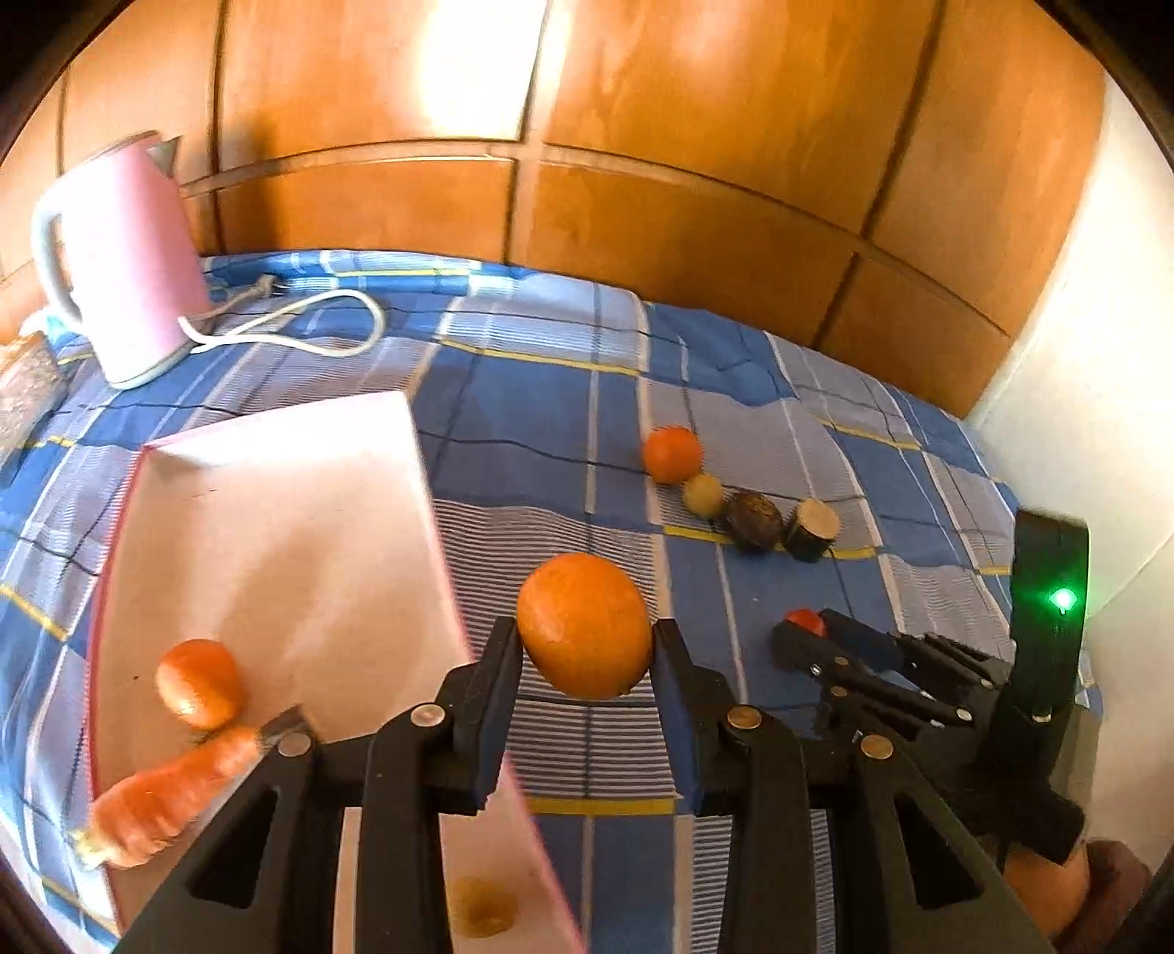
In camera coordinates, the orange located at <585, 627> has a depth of 10 cm.
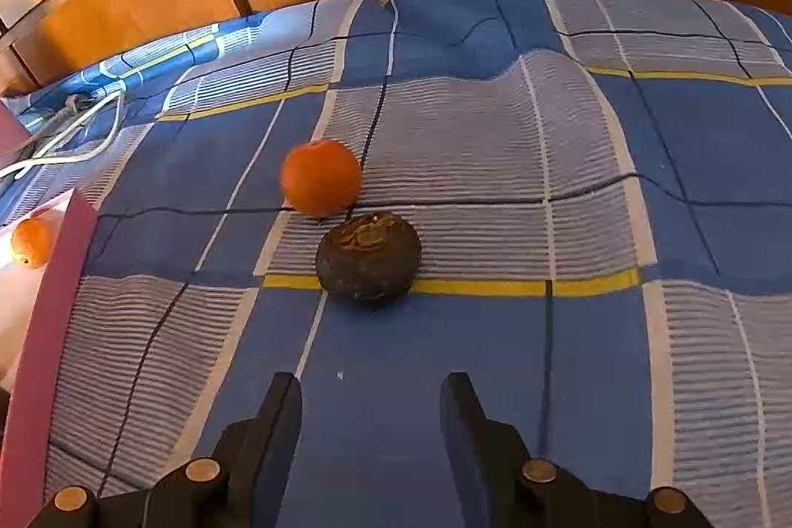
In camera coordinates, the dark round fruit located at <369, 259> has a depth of 17 cm.
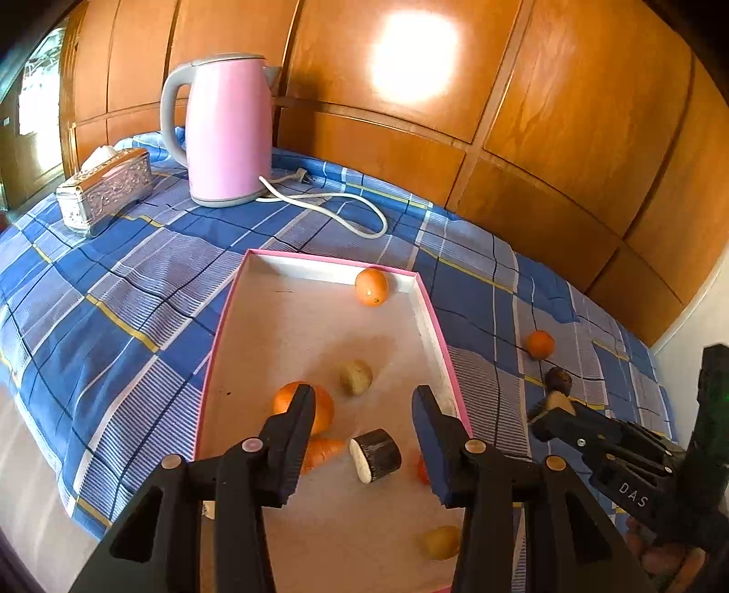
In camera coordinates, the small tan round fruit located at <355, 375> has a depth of 21 cm.
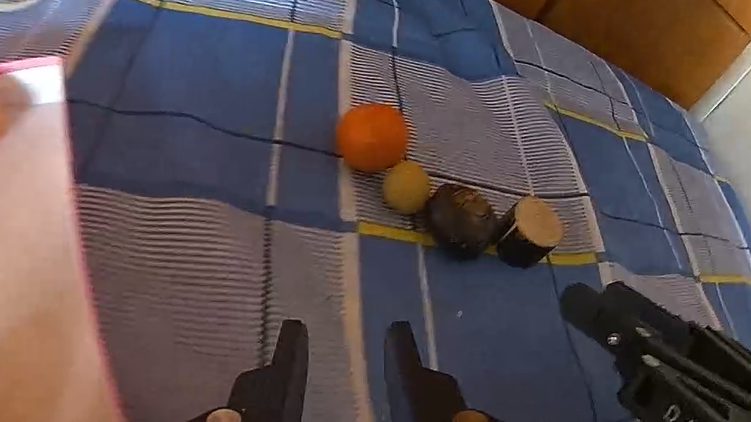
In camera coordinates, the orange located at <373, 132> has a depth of 23 cm.
